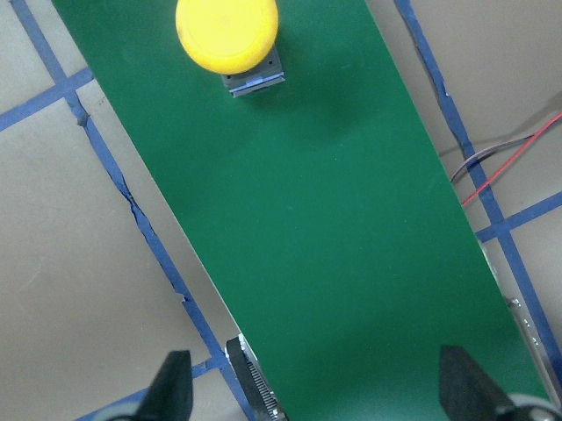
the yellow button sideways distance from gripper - Left 0.03 meters.
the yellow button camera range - 0.15 meters.
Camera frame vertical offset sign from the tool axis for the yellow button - Up.
